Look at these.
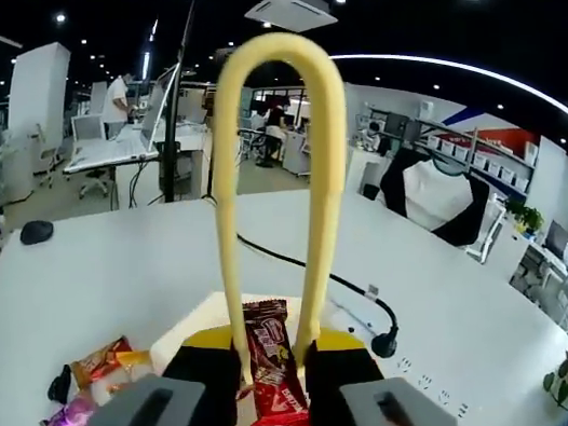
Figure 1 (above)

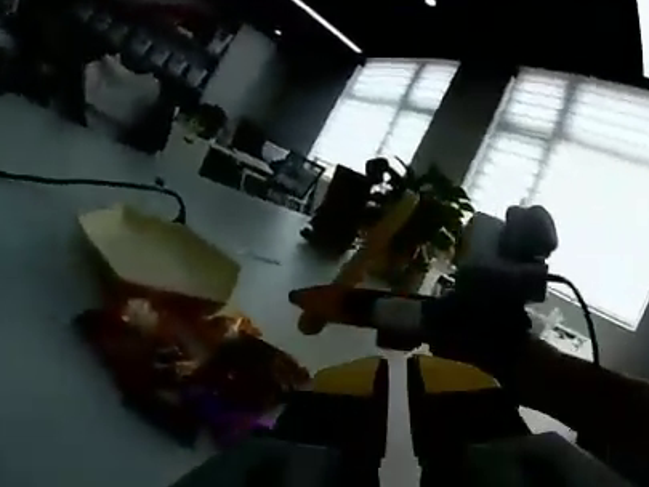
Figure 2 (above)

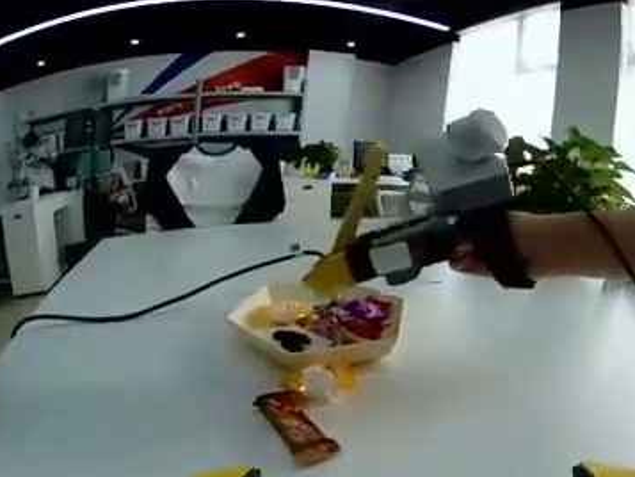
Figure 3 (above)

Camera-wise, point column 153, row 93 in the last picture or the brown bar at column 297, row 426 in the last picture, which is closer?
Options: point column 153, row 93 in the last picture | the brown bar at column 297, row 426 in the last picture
the brown bar at column 297, row 426 in the last picture
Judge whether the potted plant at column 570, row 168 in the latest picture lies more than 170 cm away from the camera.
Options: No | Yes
No
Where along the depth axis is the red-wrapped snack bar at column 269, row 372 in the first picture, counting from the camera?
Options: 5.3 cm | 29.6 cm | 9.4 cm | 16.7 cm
9.4 cm
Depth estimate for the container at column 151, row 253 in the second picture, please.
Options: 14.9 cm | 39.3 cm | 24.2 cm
39.3 cm
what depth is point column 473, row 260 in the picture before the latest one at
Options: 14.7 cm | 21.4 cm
21.4 cm
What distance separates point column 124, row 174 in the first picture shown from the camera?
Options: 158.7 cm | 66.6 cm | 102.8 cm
158.7 cm
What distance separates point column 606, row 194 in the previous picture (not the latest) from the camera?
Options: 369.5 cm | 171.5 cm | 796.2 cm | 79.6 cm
171.5 cm
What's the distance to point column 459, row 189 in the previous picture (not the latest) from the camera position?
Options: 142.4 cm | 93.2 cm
93.2 cm
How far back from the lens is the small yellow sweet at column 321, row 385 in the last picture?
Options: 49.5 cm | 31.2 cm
31.2 cm
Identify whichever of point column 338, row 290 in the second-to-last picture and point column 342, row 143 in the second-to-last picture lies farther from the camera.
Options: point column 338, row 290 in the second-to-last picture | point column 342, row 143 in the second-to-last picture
point column 342, row 143 in the second-to-last picture
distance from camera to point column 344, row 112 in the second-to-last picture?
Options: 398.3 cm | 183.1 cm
398.3 cm
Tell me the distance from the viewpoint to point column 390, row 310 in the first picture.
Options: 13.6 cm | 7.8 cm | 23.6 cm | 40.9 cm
23.6 cm
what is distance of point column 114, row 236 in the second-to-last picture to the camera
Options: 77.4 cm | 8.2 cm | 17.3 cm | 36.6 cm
36.6 cm
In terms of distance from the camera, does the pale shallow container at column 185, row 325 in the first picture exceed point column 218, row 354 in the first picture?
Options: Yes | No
Yes
